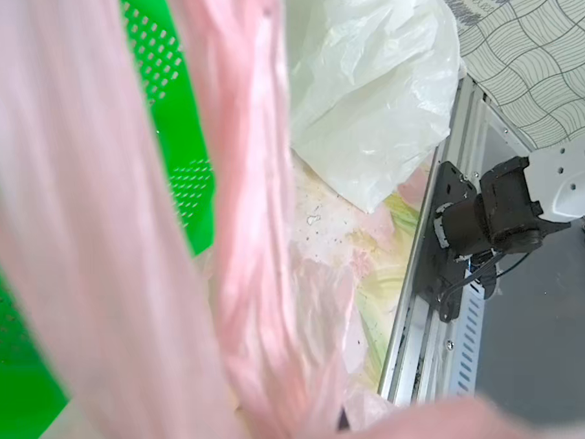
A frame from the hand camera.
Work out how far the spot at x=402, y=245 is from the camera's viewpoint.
51.3 cm
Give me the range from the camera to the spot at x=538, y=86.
69.0 cm
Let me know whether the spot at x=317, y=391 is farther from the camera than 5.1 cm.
yes
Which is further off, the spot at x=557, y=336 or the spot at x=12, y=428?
the spot at x=557, y=336
